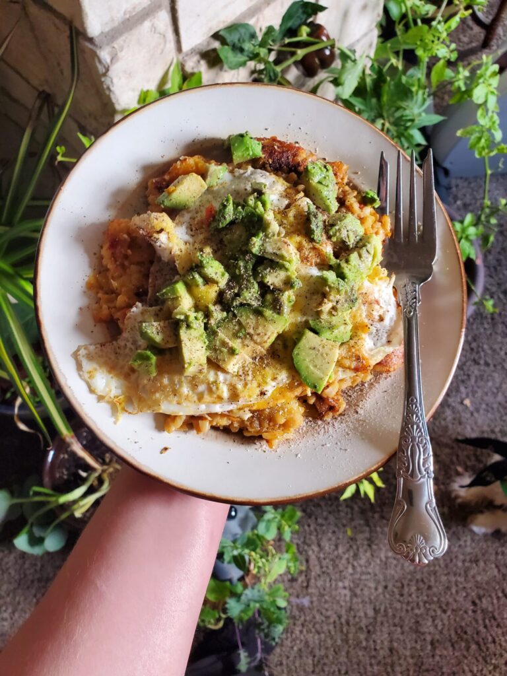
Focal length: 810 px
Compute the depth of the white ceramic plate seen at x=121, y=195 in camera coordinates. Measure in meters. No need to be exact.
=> 0.42 m.
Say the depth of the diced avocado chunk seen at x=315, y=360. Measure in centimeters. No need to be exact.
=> 39 cm.
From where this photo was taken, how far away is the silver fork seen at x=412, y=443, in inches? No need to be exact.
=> 15 in.
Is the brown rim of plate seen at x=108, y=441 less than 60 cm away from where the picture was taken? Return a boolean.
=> True
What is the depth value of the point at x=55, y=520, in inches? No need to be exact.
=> 21 in.
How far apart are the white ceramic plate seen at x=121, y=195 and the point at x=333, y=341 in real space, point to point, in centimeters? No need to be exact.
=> 13 cm.
